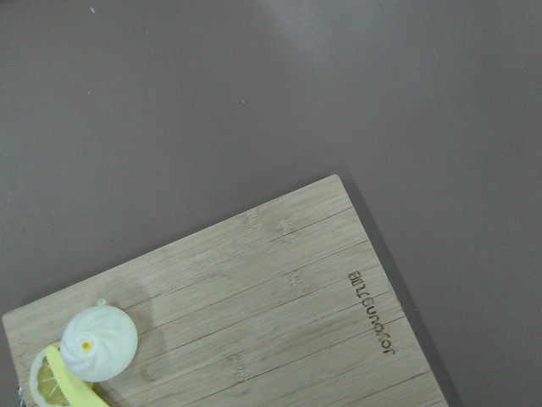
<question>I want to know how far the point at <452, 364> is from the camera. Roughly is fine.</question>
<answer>about 13 in</answer>
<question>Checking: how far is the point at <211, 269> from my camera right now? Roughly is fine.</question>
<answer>about 14 in</answer>
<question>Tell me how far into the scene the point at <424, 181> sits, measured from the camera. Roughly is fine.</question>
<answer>about 14 in</answer>
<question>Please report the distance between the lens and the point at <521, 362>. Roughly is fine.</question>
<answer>about 12 in</answer>
